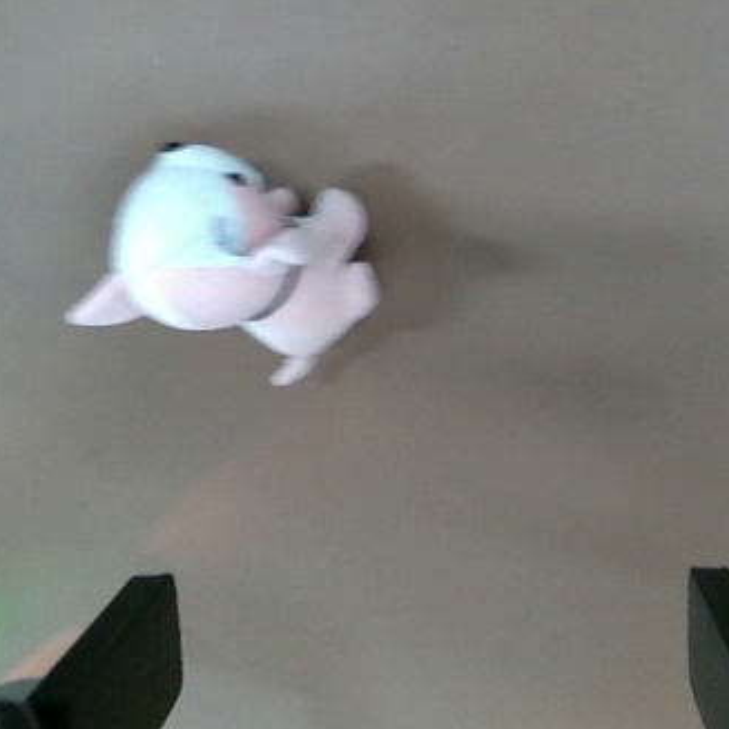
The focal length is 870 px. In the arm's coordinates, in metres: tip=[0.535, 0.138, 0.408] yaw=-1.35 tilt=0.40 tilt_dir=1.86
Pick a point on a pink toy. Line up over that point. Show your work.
Pink toy: pixel (210, 253)
Spot straight below the gripper: (726, 273)
Error right in the image ≈ -0.265 m
Error up in the image ≈ 0.023 m
Image right, in the arm's axes = (cos(yaw), sin(yaw)) = (cos(-1.35), sin(-1.35)) = (0.219, -0.976)
Image up, in the arm's axes = (-sin(yaw), cos(yaw)) = (0.976, 0.219)
Move = error right · image right + error up · image up = -0.265 · (0.219, -0.976) + 0.023 · (0.976, 0.219) = (-0.036, 0.264) m
New position = tip + move = (0.535, 0.138) + (-0.036, 0.264) = (0.499, 0.402) m
Distance to move = √((-0.036)² + 0.264²) = 0.266 m
Lined up already (within 0.02 m)? 0.266 ≥ 0.02, so no
